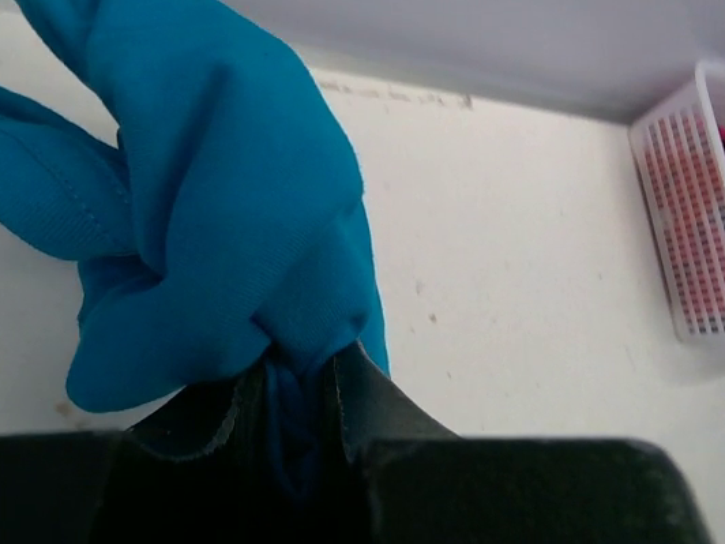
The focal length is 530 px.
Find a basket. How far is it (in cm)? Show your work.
Pixel: (706, 239)
Edges: (695, 72), (695, 342)
Span in pixels = 342 − 72 = 270 px
True span ≈ 29.7 cm
Depth = focal length × true span / span in pixels = 530 × 29.7 / 270 = 58.3 cm
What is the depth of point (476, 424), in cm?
42.0
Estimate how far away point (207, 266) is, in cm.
9.7
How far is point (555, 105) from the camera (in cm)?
58.8
